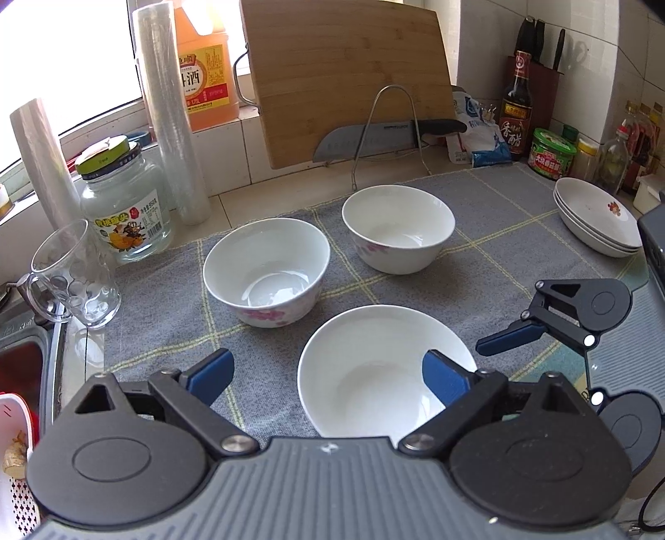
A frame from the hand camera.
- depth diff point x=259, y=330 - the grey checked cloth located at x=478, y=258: -6.2 centimeters
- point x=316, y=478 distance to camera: 4.7 centimeters
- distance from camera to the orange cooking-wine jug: 32.1 centimeters
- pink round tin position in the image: pink round tin not found
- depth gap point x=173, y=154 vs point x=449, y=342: 13.1 centimeters
